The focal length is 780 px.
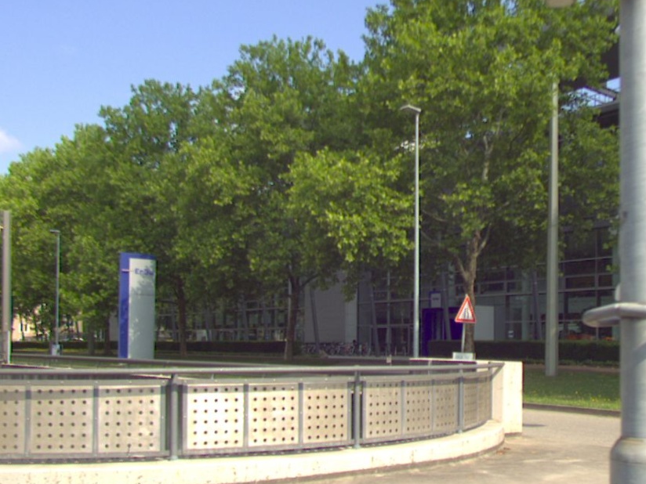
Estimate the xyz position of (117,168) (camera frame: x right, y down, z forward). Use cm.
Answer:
(-1228, -419, 4886)

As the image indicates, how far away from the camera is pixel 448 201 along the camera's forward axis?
30725 millimetres

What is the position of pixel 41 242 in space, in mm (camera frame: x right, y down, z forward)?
(-20226, 168, 58501)

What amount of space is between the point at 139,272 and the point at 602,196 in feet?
78.2

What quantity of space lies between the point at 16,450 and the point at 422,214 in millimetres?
21813

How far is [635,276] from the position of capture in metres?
50.0

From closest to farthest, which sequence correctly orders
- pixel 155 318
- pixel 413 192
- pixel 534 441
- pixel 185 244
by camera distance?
pixel 534 441 < pixel 413 192 < pixel 155 318 < pixel 185 244

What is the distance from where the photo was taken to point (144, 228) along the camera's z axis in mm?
46856

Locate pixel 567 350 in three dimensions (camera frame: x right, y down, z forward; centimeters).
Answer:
(1173, 502, 3644)

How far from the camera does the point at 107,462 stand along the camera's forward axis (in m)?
5.39

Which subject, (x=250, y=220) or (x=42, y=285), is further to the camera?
(x=42, y=285)

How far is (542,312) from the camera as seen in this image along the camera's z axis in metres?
55.9

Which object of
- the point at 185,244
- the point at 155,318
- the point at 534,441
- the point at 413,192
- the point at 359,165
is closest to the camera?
the point at 534,441

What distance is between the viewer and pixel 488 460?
6.35 meters

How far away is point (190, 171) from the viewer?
43.2 meters

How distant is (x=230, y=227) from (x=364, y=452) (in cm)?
3134

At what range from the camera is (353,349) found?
222 feet

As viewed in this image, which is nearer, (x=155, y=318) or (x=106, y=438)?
(x=106, y=438)

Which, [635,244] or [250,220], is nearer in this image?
[250,220]

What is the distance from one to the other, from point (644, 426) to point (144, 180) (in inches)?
1397

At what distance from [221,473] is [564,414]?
3679 mm

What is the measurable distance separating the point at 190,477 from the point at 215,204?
1351 inches

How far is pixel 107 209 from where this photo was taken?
2043 inches
